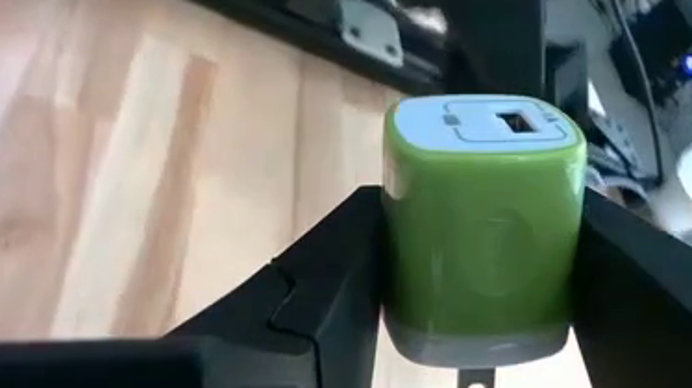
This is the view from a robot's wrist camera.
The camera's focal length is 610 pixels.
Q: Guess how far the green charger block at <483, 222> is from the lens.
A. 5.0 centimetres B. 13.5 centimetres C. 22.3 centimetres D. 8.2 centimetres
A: D.
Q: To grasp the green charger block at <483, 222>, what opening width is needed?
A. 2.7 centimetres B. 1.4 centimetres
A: A.
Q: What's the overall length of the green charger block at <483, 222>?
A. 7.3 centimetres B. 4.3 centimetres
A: B.
